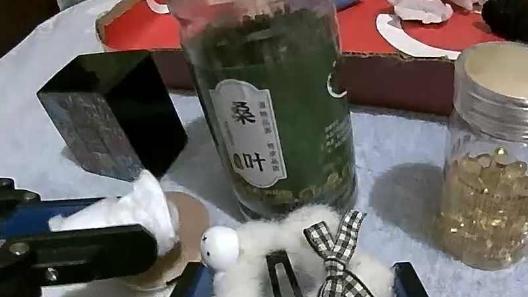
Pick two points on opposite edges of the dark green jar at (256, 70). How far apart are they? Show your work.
Actual span ≈ 5.1 cm
Edges: (196, 87), (339, 48)
Apparent span = √((339 − 196)² + (87 − 48)²) = 148 px
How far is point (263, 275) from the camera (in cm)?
11.4
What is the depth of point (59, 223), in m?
0.133
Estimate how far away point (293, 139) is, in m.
0.140
